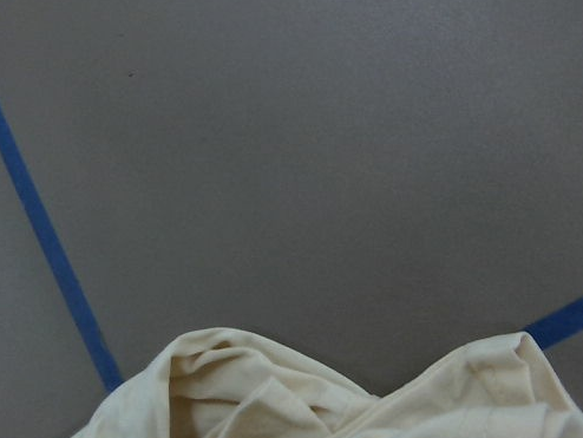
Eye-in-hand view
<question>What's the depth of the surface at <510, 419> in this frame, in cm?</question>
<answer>Maybe 16.7 cm.</answer>
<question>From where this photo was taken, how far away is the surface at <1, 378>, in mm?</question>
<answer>Around 255 mm.</answer>
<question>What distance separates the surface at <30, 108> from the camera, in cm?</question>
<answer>27.1 cm from the camera.</answer>
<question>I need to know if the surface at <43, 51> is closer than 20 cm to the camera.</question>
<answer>No.</answer>
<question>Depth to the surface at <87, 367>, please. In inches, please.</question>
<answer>Roughly 9.6 in from the viewpoint.</answer>
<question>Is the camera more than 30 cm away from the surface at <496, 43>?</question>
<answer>No.</answer>
